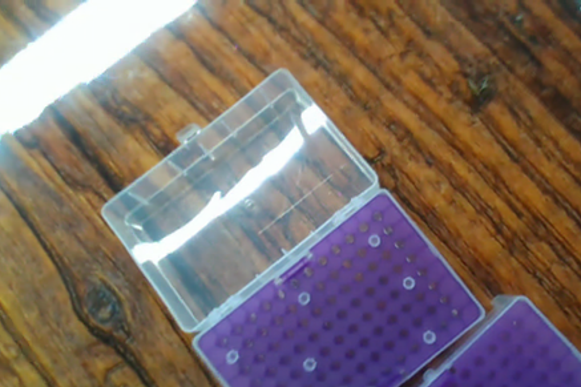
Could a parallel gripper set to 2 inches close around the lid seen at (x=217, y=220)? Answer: No.
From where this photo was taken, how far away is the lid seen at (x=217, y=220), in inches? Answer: Close to 13.5 inches.
